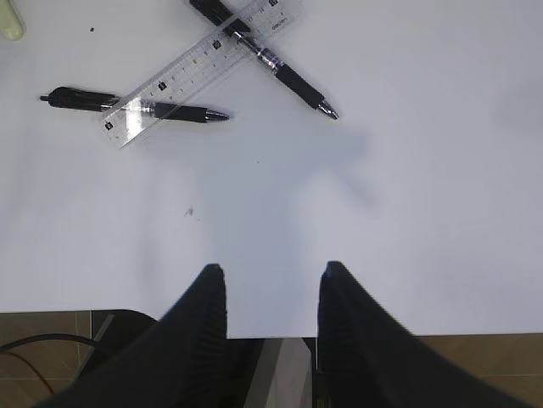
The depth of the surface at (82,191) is 32.6 cm.
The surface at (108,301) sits 32.5 cm from the camera.
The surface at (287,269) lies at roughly 30.7 cm from the camera.
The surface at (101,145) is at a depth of 32.3 cm.
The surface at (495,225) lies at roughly 28.9 cm from the camera.
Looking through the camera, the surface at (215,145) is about 31.2 cm away.
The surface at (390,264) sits 29.8 cm from the camera.
